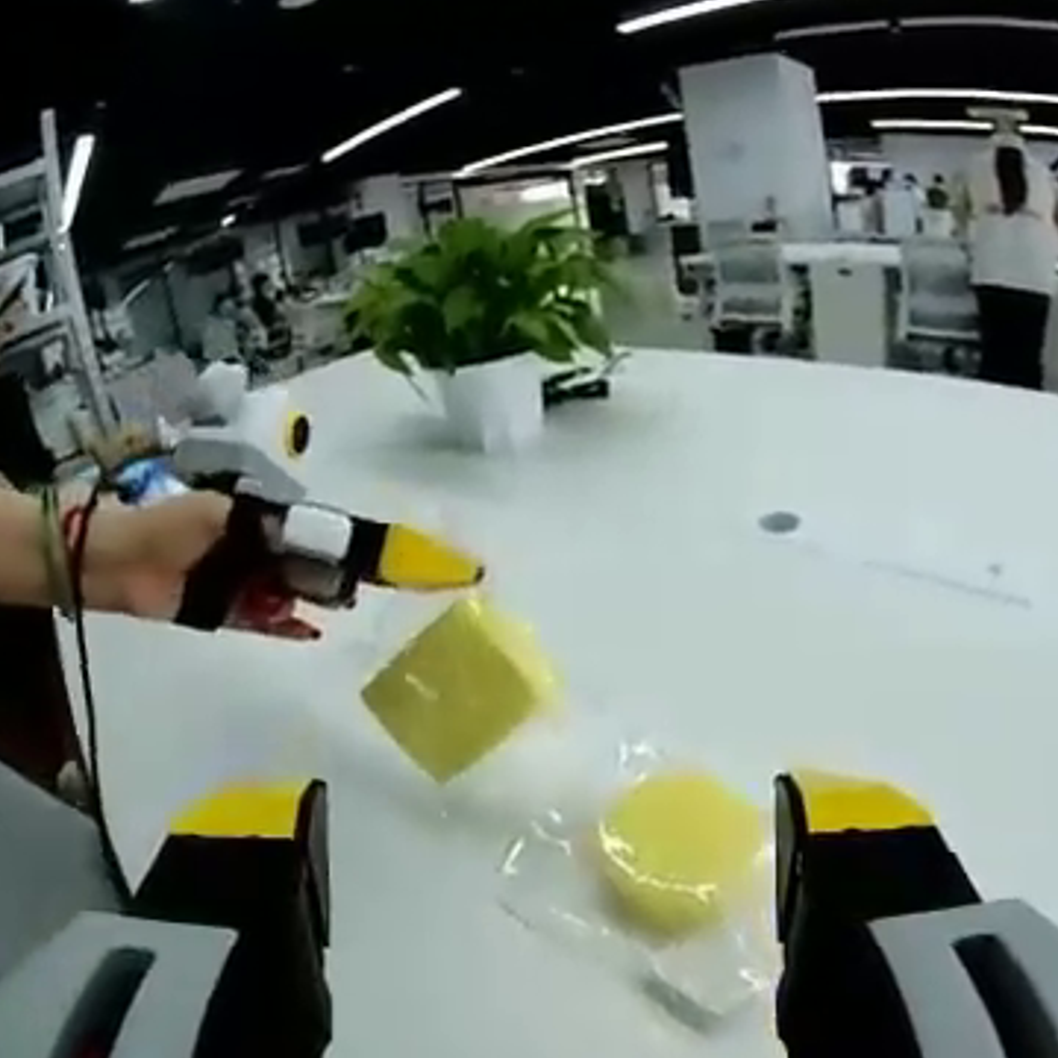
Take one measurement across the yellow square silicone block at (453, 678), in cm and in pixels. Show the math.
Real size ≈ 7.0 cm
Edge pixels: (421, 630), (498, 745)
Apparent size = √((498 − 421)² + (745 − 630)²) = 138 px
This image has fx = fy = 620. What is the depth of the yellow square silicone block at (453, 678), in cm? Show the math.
Distance = focal length × real size / apparent size = 620 × 7.0 / 138 = 31.4 cm
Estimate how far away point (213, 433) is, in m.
0.303
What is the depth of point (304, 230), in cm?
534.7
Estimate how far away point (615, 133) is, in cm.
501.2
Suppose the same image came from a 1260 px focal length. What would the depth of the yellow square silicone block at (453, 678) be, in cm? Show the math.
Distance = focal length × real size / apparent size = 1260 × 7.0 / 138 = 63.9 cm
